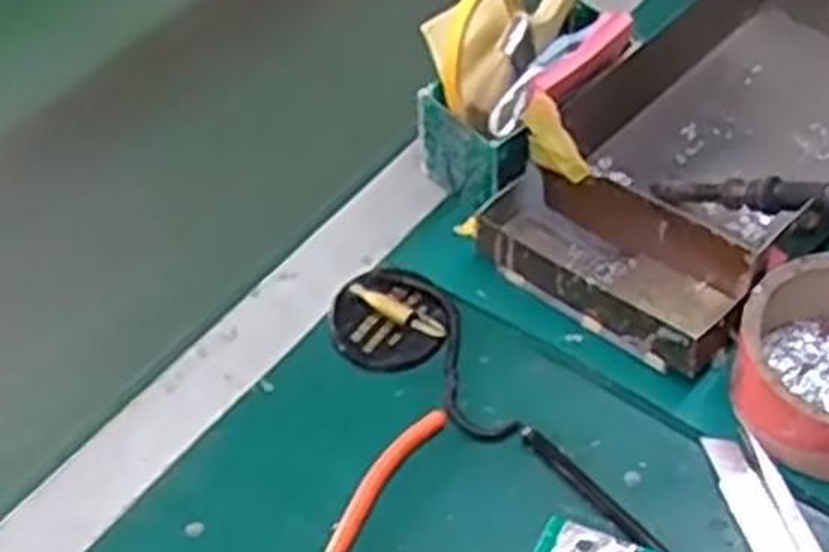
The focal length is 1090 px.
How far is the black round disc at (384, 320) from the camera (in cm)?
63.7
